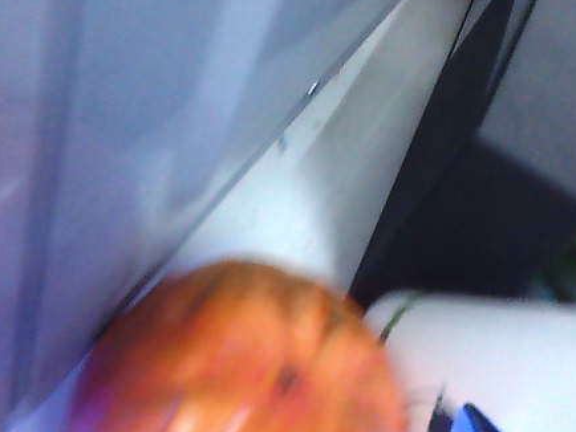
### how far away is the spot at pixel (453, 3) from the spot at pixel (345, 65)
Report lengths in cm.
About 13.8 centimeters apart.

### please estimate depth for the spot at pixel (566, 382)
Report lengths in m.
The depth is 0.131 meters.

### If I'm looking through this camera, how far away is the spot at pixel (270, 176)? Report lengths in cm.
24.4 centimeters from the camera.

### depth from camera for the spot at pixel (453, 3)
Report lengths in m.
The camera is 0.403 meters from the spot at pixel (453, 3).

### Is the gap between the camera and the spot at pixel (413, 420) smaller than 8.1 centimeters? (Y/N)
N

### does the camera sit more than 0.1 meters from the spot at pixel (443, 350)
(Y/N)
Y

